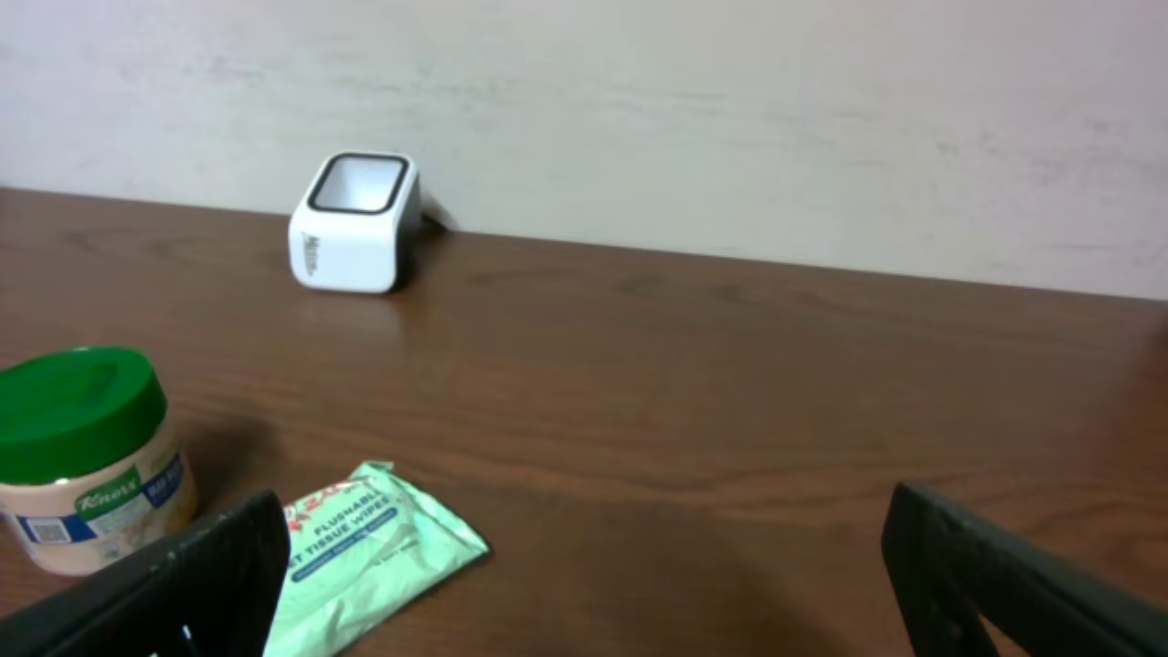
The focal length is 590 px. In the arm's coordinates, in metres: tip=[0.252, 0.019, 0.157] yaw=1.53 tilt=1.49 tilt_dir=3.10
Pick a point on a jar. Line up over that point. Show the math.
Jar: at (99, 495)
Where the gripper would land: below the image
Offset right in the image ≈ -0.188 m
Offset up in the image ≈ 0.105 m
Image right, in the arm's axes = (cos(yaw), sin(yaw)) = (cos(1.53), sin(1.53)) = (0.041, 0.999)
Image up, in the arm's axes = (-sin(yaw), cos(yaw)) = (-0.999, 0.041)
Move = offset right · image right + offset up · image up = -0.188 · (0.041, 0.999) + 0.105 · (-0.999, 0.041) = (-0.113, -0.184) m
Target = tip + move = (0.252, 0.019) + (-0.113, -0.184) = (0.139, -0.165) m
Distance to move = √((-0.113)² + (-0.184)²) = 0.216 m
Lined up before moving (within 0.02 m)? 0.216 ≥ 0.02, so no
